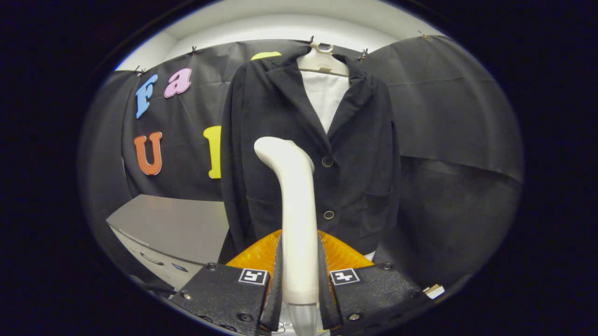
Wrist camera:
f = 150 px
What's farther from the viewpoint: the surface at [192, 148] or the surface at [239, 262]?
The surface at [192, 148].
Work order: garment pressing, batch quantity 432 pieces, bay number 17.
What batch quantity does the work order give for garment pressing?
The work order gives a batch quantity of 432 pieces.
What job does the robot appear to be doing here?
Steaming a hanging garment
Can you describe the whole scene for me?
A gripper with orange fingers holds a white, curved-headed device in front of a dark blazer on a hanger. Behind it is a black fabric backdrop with colorful letters attached on the left. A grey box-like surface sits at the lower left, and the view is rounded by a fisheye lens.
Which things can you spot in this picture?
I can see a dark jacket on a hanger, a white handheld device, a gripper with orange fingers, colorful letters, a black backdrop and a grey box-like surface.
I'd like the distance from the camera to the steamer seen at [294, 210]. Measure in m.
0.121 m.
